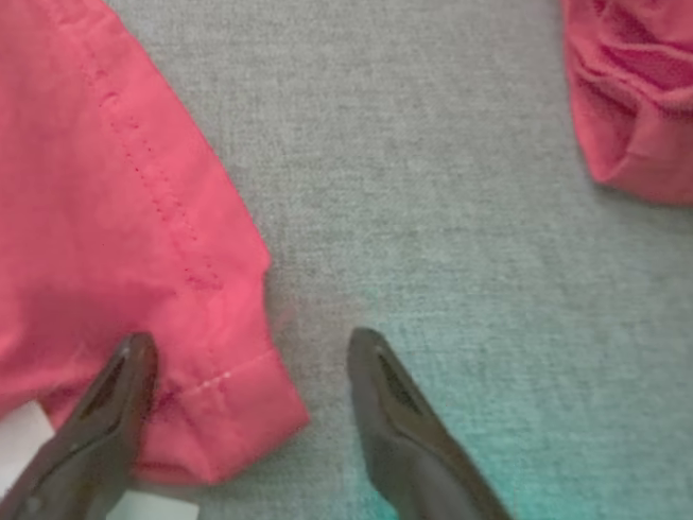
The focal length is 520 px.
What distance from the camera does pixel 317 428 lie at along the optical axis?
9.5 cm

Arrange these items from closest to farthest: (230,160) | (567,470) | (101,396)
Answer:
(101,396), (567,470), (230,160)

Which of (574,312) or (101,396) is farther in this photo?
(574,312)

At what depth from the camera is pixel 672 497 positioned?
0.334 feet

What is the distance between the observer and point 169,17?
0.143m

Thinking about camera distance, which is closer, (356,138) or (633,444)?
(633,444)

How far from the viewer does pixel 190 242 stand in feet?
0.340

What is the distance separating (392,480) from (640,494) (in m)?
0.049

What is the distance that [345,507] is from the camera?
0.089 m

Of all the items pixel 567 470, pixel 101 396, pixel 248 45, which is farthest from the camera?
pixel 248 45

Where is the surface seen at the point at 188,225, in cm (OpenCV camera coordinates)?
(-3.3, -0.7, 10.6)

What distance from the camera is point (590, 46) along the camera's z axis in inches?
5.89

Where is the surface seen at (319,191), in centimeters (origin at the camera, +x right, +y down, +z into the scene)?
(-0.6, -1.5, 12.0)

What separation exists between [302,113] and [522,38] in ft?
0.228

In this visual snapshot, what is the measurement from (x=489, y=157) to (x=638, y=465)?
72mm

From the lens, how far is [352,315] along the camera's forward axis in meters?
0.107

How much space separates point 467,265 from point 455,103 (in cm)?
4.7

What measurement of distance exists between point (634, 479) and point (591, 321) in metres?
0.031

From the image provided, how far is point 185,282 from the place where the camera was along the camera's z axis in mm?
100

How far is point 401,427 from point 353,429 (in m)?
0.013

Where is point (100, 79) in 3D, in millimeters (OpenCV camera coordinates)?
(-59, -44, 122)

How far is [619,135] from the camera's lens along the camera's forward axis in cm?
13.3

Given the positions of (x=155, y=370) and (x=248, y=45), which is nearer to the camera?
(x=155, y=370)
